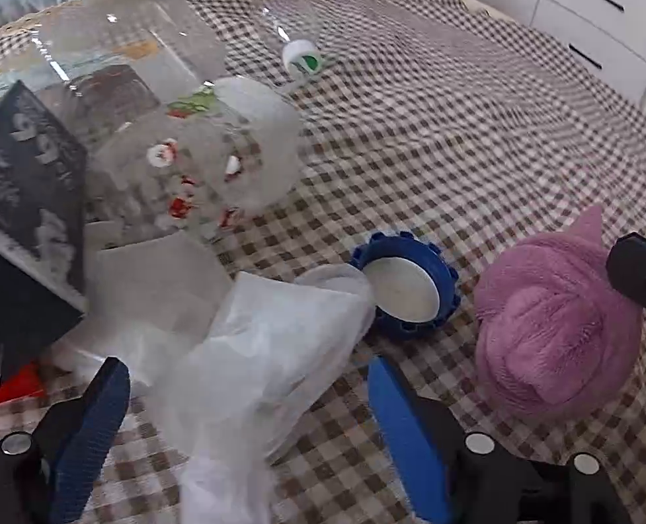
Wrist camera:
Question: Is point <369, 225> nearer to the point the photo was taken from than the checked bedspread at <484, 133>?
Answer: Yes

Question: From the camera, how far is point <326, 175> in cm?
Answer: 23.7 cm

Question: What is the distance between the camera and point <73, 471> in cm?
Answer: 6.4 cm

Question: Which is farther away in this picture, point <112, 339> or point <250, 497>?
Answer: Point <112, 339>

